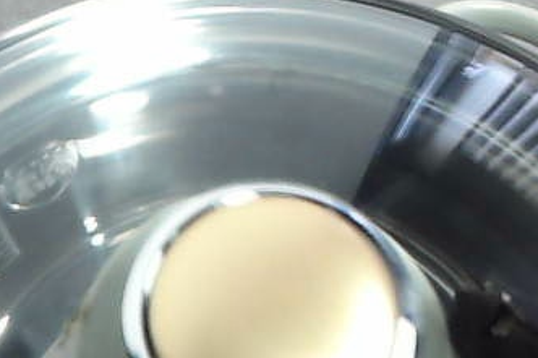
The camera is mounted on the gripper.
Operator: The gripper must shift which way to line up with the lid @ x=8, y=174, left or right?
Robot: Left.
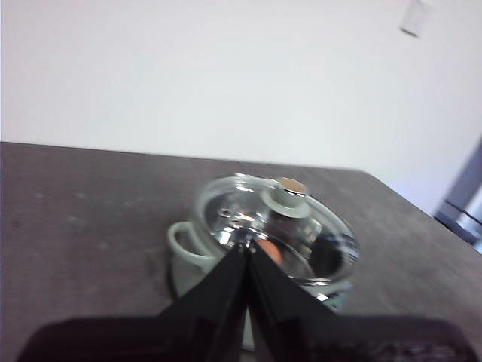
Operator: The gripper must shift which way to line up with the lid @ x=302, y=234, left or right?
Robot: Right.
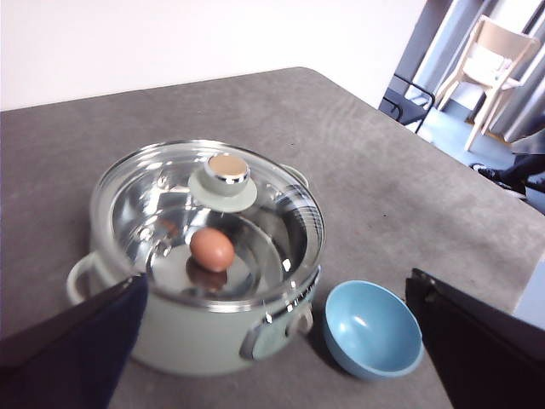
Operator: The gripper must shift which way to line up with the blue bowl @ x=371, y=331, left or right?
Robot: Right.
